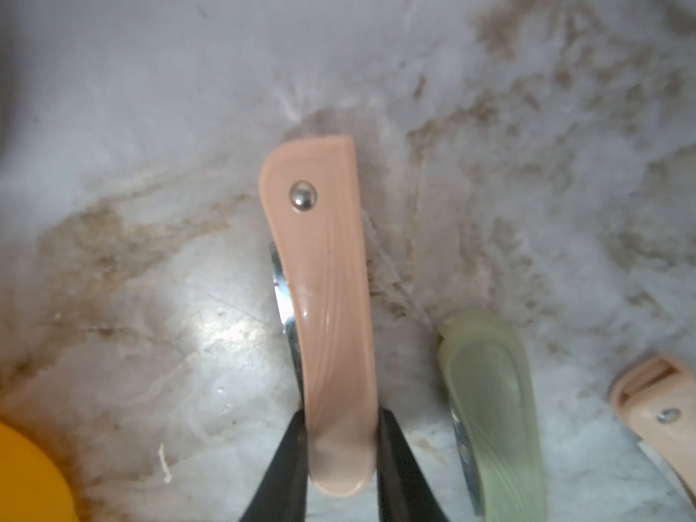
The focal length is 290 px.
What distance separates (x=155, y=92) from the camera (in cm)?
6.3

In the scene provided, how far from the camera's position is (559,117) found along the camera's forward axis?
0.067m

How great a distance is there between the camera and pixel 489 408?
8.3 centimetres

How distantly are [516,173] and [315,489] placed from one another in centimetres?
11.6

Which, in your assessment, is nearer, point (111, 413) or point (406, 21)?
point (406, 21)

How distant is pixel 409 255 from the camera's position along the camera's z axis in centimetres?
7.7

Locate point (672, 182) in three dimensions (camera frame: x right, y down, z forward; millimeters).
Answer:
(79, -18, 72)

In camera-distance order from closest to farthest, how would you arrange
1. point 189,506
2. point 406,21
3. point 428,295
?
point 406,21
point 428,295
point 189,506

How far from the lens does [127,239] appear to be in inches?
2.93

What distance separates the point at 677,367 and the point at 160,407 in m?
0.154

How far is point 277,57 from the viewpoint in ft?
0.203

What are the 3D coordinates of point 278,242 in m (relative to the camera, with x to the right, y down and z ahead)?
(-0.016, -0.004, 0.068)

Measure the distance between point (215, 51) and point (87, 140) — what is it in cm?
3.6

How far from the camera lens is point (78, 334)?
0.274 ft

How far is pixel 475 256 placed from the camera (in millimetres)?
78

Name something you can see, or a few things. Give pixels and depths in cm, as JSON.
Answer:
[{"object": "folded pink knife", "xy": [321, 280], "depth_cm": 7.0}, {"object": "green knife", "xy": [488, 397], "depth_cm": 8.1}]

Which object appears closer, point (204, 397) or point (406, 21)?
point (406, 21)
